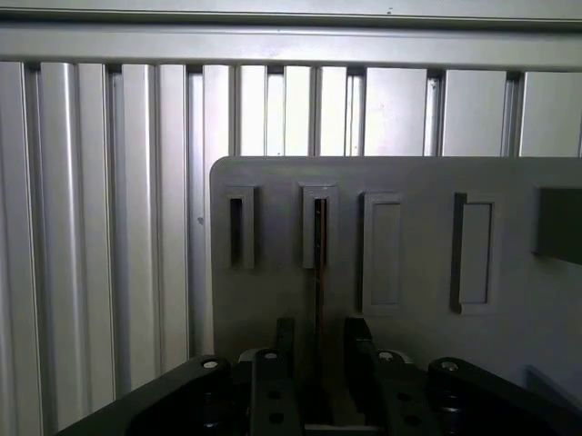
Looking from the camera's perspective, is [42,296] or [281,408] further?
[42,296]

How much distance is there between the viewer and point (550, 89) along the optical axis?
0.176 meters

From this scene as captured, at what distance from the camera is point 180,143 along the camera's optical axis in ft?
0.585

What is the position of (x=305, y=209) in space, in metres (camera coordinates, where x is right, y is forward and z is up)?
(0.006, 0.162, 0.006)

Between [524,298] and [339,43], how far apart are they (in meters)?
0.157

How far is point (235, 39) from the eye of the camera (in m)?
0.173

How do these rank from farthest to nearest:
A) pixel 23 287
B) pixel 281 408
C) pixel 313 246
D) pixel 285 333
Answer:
1. pixel 23 287
2. pixel 313 246
3. pixel 285 333
4. pixel 281 408

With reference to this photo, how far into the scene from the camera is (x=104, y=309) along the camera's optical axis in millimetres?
186

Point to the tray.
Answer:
(246, 310)

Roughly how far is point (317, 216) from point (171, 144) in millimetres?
82

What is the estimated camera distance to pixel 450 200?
0.173m

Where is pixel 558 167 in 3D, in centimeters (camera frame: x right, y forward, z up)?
(13.0, 17.3, 2.6)

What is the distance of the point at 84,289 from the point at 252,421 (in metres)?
0.146

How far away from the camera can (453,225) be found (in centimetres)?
17.4

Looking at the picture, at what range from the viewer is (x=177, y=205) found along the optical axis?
0.594 feet

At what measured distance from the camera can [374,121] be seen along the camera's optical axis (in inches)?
6.97

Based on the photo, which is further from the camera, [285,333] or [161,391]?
[285,333]

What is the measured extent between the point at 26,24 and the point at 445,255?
233 mm
